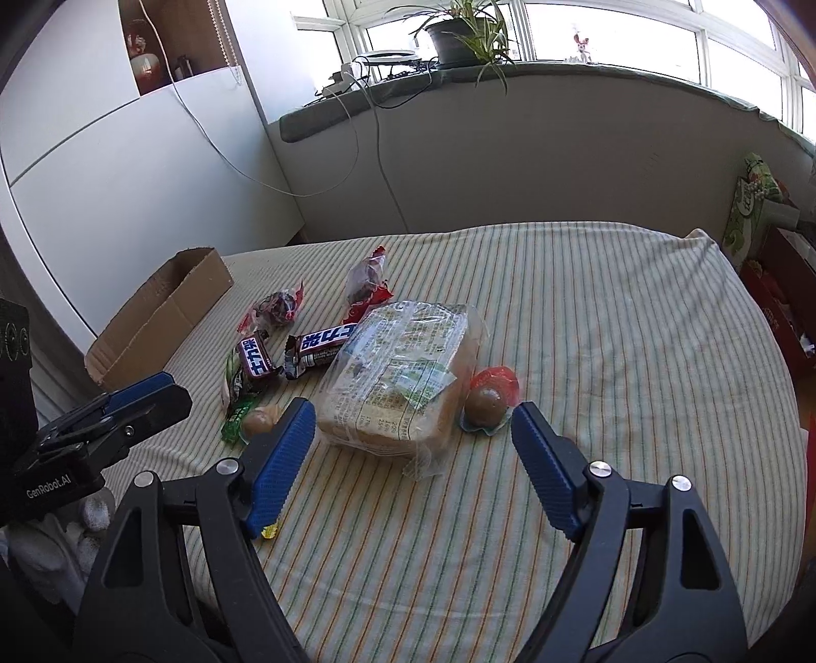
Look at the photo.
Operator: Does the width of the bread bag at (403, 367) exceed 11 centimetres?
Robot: No.
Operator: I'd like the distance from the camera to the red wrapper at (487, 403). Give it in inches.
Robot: About 7.0 inches.
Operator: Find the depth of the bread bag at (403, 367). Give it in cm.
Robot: About 18.1 centimetres.
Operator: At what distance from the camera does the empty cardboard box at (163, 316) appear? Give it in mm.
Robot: About 307 millimetres.
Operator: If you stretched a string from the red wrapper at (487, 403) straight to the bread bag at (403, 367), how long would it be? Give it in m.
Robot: About 0.054 metres.
